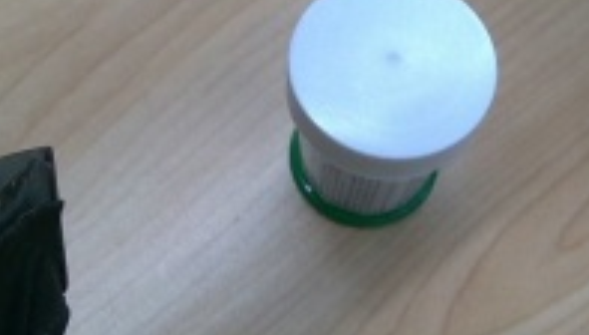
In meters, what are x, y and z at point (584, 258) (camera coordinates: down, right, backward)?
(0.023, 0.074, -0.166)

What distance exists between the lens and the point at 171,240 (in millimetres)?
168

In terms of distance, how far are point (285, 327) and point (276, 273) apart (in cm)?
1.4

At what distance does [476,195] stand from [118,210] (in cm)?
9.5

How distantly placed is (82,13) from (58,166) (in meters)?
0.048

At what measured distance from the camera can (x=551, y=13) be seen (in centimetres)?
19.0

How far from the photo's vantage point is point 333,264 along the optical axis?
166 millimetres

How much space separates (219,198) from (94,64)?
2.18 inches

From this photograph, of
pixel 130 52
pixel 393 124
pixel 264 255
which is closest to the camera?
pixel 393 124

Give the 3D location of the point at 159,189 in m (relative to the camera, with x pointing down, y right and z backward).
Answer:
(0.006, -0.036, -0.173)

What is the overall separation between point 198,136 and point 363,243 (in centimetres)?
5.3

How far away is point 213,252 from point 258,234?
1.2 centimetres

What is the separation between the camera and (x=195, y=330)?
16.0cm

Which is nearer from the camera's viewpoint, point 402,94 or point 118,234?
point 402,94

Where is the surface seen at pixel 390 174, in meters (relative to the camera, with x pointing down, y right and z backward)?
(0.001, 0.018, -0.123)

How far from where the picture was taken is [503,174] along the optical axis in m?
0.174

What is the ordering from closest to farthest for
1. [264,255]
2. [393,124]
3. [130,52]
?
[393,124] < [264,255] < [130,52]

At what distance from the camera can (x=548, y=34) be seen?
188 mm

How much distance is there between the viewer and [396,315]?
0.162 meters

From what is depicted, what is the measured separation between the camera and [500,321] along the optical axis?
0.528 feet

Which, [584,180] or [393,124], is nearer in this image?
[393,124]

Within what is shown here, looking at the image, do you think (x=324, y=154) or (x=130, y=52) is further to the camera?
(x=130, y=52)

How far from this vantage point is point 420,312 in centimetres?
16.2
